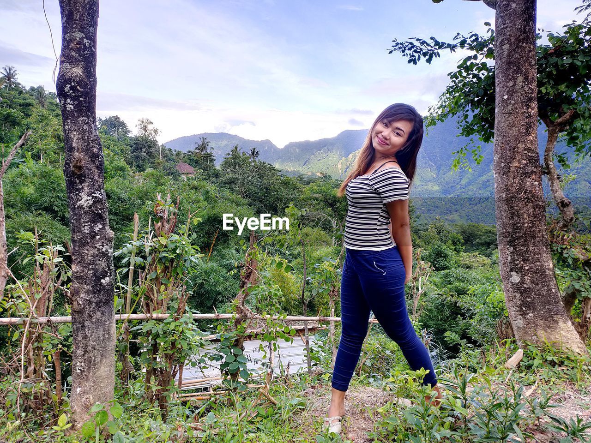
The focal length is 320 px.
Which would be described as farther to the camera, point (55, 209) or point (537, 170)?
point (55, 209)

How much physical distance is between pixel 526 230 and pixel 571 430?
123cm

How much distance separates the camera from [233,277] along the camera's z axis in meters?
12.0

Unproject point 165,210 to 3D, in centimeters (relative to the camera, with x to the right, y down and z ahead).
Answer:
(-77, -6, 190)

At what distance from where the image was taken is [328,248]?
50.4 ft

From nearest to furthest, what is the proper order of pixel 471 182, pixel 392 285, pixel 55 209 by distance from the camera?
1. pixel 392 285
2. pixel 55 209
3. pixel 471 182

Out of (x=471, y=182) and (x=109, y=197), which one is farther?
(x=471, y=182)

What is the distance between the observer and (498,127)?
2148 mm

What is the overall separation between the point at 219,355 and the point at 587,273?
2.47 metres

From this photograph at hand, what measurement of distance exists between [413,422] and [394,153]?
3.53ft

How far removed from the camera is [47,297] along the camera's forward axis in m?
1.79

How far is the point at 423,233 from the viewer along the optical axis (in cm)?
2338

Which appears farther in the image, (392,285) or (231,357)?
(231,357)

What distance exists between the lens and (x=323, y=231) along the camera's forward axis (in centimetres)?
2020

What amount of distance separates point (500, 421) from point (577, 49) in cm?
264

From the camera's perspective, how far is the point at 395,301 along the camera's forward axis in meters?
1.34

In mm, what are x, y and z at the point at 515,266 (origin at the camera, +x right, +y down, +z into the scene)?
(1380, 286, 2037)

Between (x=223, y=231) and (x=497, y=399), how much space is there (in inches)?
516

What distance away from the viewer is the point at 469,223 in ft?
106

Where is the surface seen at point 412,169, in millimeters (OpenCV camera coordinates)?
(537, -241, 1492)

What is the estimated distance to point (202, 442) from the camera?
1.40 m

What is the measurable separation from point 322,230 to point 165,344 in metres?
19.8

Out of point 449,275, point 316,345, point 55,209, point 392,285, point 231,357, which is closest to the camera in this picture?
point 392,285
